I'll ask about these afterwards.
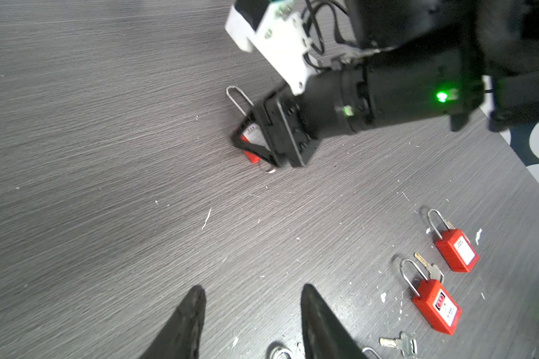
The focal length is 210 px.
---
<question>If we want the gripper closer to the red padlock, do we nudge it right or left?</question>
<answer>Right</answer>
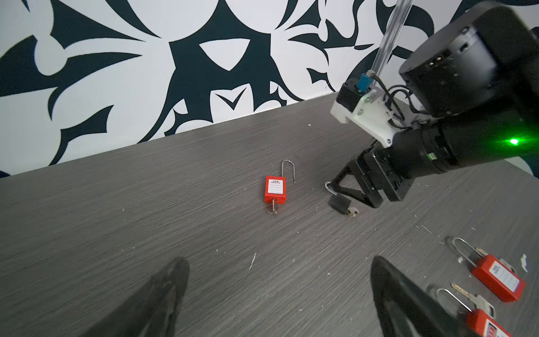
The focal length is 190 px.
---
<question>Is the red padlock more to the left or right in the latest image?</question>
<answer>Right</answer>
